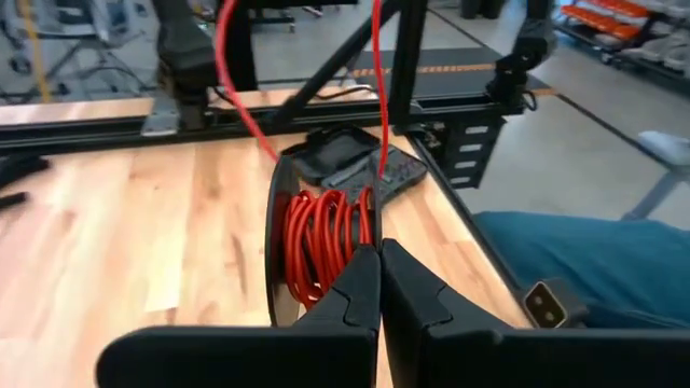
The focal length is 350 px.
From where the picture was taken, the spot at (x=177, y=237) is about 17.4 inches away.
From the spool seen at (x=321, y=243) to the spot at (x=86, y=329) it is 14.3 inches.
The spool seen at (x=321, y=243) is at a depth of 4.6 inches.
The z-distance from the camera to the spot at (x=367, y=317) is 2.4 inches.
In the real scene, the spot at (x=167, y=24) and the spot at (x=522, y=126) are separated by 91.3 inches, point to point.
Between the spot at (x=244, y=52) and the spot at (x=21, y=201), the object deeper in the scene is the spot at (x=244, y=52).
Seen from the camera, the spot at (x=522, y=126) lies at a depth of 91.1 inches.
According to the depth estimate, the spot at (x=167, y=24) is 19.4 inches from the camera.
